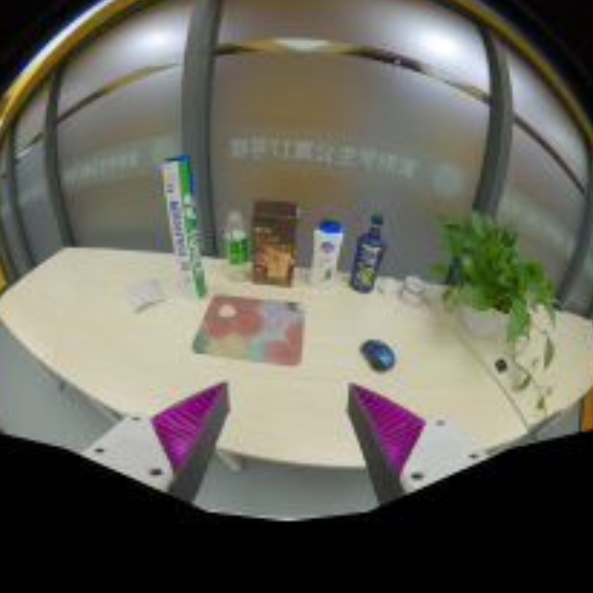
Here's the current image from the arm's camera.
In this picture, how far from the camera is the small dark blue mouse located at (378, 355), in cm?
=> 53.0 cm.
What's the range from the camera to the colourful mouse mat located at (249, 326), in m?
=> 0.612 m.
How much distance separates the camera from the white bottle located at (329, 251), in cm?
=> 67.2 cm.
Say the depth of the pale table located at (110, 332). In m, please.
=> 0.546 m.
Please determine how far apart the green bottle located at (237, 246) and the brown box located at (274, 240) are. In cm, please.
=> 10.8 cm.
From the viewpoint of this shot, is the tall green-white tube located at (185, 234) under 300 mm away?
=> No.
